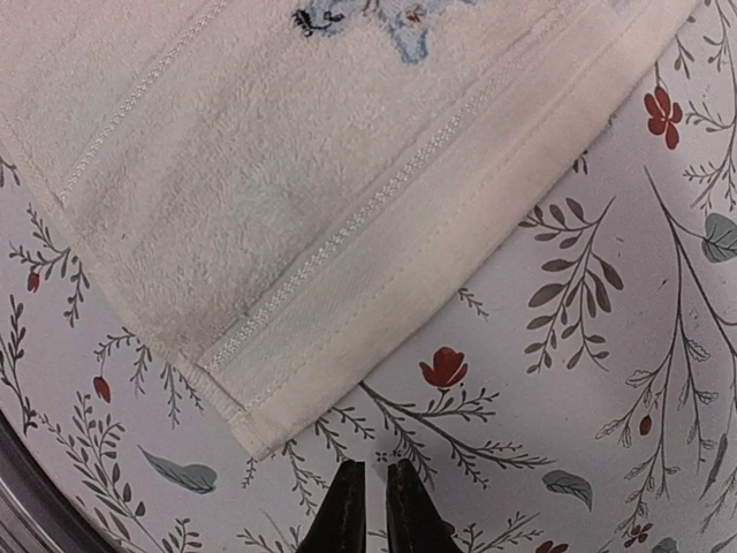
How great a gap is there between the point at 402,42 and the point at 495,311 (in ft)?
0.247

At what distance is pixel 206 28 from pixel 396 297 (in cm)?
9.2

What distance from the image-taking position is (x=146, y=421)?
0.342ft

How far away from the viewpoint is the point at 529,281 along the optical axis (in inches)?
3.89

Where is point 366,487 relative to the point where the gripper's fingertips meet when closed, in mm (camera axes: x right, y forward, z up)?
(-2, 14, -12)

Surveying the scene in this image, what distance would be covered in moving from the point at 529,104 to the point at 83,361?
154mm

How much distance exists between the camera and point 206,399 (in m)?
0.103

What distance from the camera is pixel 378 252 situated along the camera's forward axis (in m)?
0.098

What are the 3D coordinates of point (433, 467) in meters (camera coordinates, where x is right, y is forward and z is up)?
(0.019, 0.106, -0.057)

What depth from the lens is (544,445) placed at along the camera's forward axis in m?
0.106

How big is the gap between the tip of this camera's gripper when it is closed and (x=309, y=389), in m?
0.029

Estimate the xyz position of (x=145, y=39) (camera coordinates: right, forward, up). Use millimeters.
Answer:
(-66, 88, 69)

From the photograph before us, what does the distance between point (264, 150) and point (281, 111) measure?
11 millimetres

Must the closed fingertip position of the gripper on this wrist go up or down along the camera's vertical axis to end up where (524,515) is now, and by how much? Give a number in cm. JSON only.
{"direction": "down", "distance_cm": 3.0}

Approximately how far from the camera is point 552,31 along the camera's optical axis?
0.292 ft

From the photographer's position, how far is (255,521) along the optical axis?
10.9 cm

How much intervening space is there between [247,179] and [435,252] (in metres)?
0.051

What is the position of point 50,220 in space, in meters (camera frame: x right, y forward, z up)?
(-0.102, 0.095, 0.017)

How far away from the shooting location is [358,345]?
0.101 metres

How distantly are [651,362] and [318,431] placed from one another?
107mm

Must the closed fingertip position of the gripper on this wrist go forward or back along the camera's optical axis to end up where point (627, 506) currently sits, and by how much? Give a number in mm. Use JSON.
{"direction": "forward", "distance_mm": 18}

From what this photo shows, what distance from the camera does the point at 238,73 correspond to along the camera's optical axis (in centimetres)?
9.1
